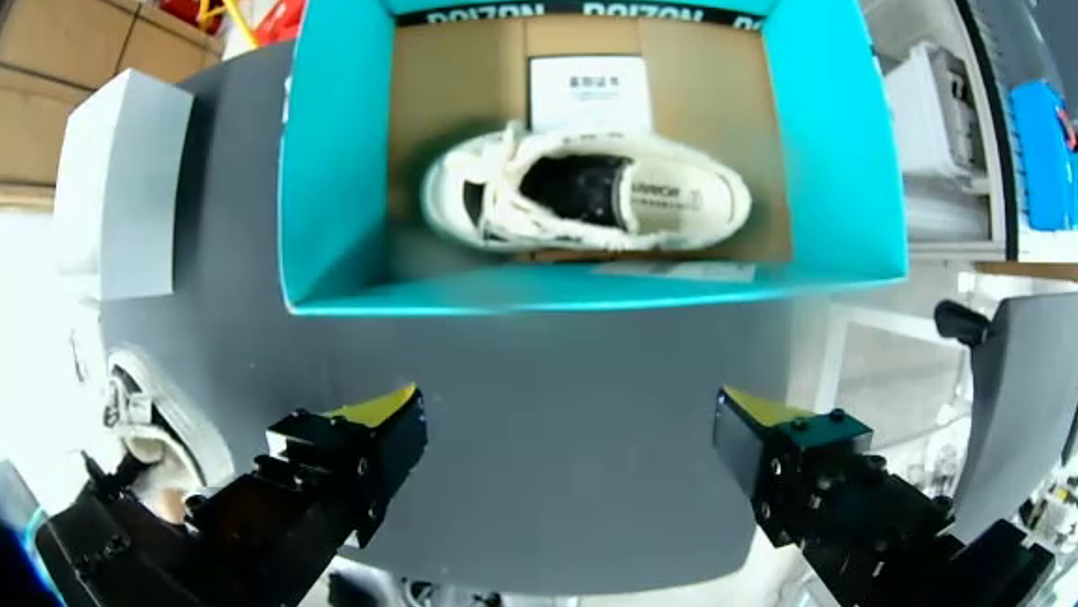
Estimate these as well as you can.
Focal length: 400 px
Which is nearest the camera out of the white shoe and the shoebox seen at (425, 32)? Tell me briefly. The white shoe is nearer the lens.
Set the gripper width for the white shoe: how wide is it? Roughly is fine. Tell me briefly. Maybe 78 millimetres.
Using depth, how far is the shoebox seen at (425, 32) from the white shoe seen at (508, 192)? Roughly is fine. Tell me briefly. It's about 222 millimetres.
